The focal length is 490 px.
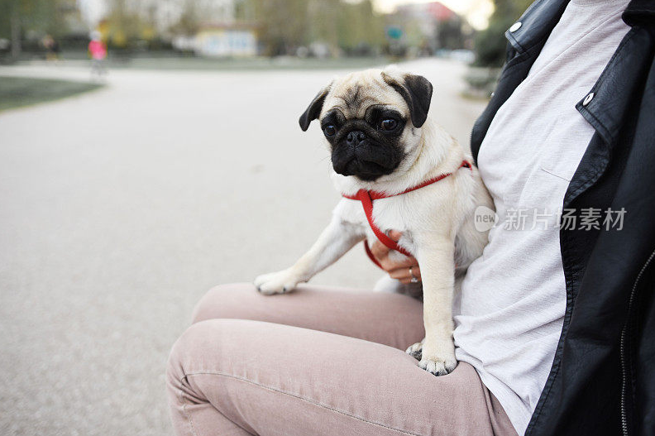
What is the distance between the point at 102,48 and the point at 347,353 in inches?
865

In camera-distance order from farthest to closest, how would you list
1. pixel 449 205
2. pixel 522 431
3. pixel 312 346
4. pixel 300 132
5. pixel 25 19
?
1. pixel 25 19
2. pixel 300 132
3. pixel 449 205
4. pixel 312 346
5. pixel 522 431

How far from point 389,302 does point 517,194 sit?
2.20 feet

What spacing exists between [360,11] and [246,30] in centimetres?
2179

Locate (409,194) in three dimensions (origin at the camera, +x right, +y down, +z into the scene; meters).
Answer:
(0.29, -0.08, 1.73)

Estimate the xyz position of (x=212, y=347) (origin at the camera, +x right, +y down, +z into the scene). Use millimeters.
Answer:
(-319, 359, 1357)

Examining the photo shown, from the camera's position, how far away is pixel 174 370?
1378 millimetres

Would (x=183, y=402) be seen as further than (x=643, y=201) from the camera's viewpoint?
Yes

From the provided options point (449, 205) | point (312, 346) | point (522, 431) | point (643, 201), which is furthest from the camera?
point (449, 205)

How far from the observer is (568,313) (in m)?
1.08

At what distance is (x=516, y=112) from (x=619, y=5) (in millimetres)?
344

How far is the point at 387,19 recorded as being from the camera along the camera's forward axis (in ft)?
225

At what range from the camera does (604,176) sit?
1.04 metres

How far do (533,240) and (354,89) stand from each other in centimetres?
98

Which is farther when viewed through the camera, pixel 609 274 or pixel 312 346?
pixel 312 346

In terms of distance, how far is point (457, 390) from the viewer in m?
1.20

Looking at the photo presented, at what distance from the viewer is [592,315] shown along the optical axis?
3.27ft

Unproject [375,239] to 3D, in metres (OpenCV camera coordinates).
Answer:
(0.18, 0.08, 1.81)

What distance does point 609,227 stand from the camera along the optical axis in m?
0.99

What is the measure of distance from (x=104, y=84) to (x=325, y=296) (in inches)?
644

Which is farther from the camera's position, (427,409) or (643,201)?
(427,409)

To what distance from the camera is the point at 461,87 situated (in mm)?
17078

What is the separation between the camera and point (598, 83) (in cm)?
111
